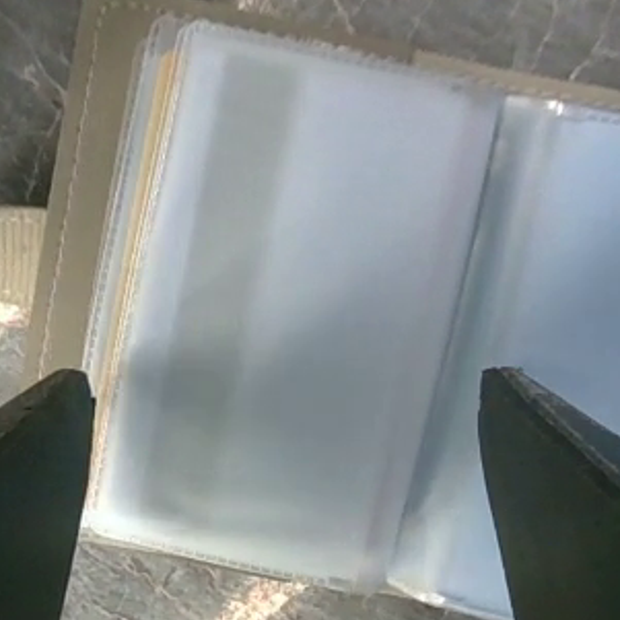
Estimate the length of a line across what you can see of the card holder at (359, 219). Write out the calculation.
Actual span ≈ 10.0 cm
Opposite edges: (431, 601), (538, 78)
Span in the image = √((538 - 431)² + (601 - 78)²) = 534 px
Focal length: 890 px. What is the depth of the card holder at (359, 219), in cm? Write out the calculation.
Distance from the camera = focal length · actual span / span in the image = 890 · 10.0 / 534 = 16.7 cm
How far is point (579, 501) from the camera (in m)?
0.10
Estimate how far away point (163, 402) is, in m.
0.16
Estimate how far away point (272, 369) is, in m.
0.16
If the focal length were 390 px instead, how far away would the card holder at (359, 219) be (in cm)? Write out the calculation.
Distance from the camera = focal length · actual span / span in the image = 390 · 10.0 / 534 = 7.3 cm
